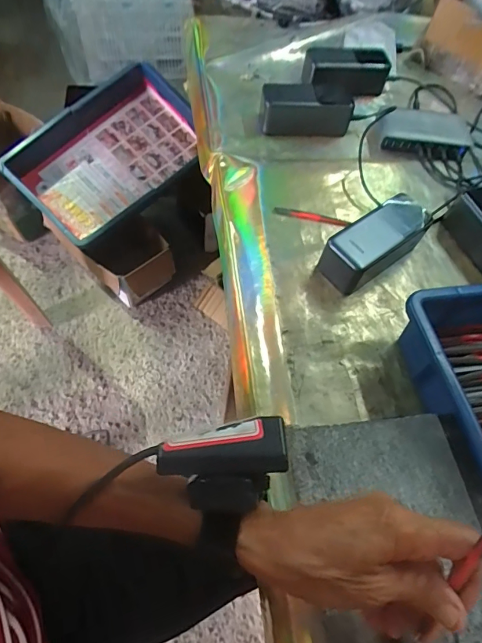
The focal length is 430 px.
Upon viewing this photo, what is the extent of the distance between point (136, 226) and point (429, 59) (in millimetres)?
661

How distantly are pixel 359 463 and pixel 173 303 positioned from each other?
2.581 feet

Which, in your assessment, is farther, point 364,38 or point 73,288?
point 73,288

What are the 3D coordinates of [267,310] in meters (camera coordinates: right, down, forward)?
(0.029, -0.012, 0.468)

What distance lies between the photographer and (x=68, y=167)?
1005mm

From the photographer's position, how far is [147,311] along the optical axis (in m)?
1.05

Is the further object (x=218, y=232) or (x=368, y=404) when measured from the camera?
(x=218, y=232)

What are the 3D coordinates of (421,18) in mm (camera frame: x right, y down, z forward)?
(322, -541, 762)

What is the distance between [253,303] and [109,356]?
61.4 cm

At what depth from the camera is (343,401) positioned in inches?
16.62

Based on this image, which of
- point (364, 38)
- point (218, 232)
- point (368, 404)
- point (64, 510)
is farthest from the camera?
point (364, 38)

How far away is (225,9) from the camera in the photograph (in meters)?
0.79

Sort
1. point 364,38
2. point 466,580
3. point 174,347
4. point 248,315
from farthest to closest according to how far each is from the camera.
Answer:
1. point 174,347
2. point 364,38
3. point 248,315
4. point 466,580

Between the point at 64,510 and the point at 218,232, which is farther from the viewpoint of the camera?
the point at 218,232

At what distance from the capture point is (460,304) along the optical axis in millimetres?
414

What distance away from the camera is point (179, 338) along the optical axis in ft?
3.38

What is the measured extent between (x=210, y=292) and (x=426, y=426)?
0.61 m

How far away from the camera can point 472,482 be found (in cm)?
33.8

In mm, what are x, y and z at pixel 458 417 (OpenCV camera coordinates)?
(180, 80, 354)

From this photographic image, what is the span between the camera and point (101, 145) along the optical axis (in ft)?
3.30

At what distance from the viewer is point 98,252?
3.149 feet

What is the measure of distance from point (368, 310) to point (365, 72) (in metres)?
0.42

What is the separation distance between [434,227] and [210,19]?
0.52m
